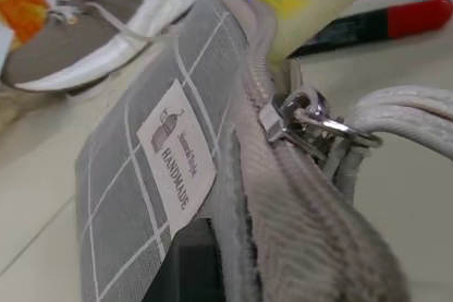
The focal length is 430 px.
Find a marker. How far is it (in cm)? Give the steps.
Position in the image: (386, 22)
Edge pixels: (367, 12), (373, 42)
Size in the image = √((373 - 367)² + (42 - 12)²) = 31 px
Physical size ≈ 1.8 cm
Depth = focal length × physical size / size in the image = 430 × 1.8 / 31 = 25.0 cm
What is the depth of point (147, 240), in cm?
12.9
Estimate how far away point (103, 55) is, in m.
0.406
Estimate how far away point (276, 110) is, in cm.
7.6
